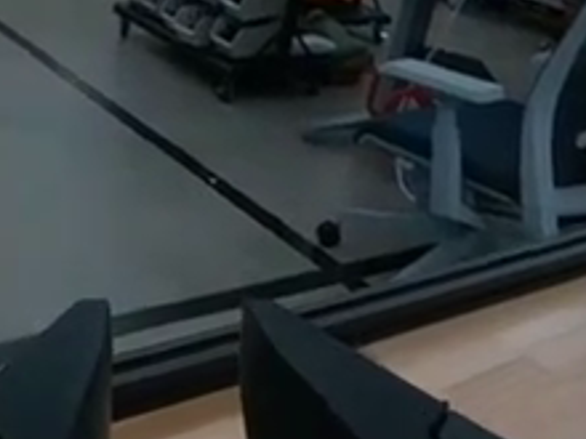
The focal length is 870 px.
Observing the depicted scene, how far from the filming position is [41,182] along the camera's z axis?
230.5 cm

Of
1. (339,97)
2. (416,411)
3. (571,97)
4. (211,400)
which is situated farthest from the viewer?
(339,97)

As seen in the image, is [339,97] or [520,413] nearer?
[520,413]

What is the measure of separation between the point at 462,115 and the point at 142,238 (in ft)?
2.633

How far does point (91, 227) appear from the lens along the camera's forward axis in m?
2.158

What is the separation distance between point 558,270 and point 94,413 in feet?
1.574

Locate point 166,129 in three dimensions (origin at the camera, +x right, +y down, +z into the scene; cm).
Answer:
(-41.4, -29.3, 276.2)

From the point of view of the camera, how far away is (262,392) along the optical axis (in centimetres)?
9.5

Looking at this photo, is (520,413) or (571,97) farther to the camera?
(571,97)

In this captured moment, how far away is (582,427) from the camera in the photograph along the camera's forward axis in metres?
0.395

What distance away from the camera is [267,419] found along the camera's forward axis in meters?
0.094

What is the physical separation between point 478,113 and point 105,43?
6.196 ft

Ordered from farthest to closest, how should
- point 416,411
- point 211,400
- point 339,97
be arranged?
point 339,97 → point 211,400 → point 416,411

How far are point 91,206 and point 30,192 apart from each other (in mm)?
178

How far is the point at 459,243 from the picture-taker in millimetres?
2030

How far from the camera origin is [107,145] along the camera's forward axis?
258.7cm

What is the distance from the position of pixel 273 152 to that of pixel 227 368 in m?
2.393

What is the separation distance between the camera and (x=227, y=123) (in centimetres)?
289.6

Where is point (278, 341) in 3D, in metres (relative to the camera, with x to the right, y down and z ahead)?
(-0.002, 0.013, 0.093)

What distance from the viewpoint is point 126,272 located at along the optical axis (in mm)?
2006

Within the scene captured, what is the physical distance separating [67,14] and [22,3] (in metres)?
0.248

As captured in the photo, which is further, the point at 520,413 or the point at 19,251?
the point at 19,251

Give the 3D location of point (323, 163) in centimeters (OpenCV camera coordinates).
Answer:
(7.9, -17.4, 273.9)
